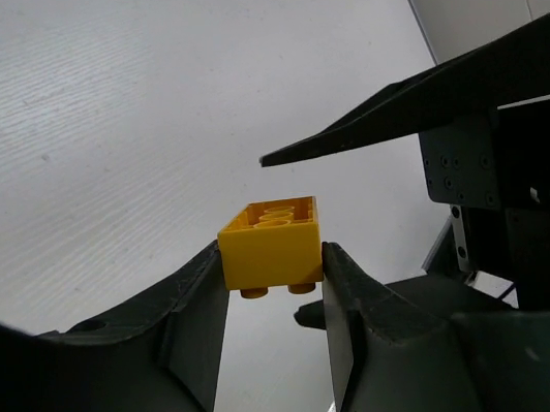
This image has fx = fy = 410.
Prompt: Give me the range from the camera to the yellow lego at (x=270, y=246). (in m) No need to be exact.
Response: approx. 0.12 m

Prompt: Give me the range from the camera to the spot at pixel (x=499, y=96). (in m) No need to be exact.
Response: approx. 0.12 m

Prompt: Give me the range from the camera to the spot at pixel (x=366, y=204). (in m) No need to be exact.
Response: approx. 0.52 m

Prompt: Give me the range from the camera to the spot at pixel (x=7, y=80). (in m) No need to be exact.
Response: approx. 0.28 m

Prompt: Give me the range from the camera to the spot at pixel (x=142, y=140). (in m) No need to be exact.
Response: approx. 0.33 m

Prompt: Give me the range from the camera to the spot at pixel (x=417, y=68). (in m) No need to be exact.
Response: approx. 0.66 m

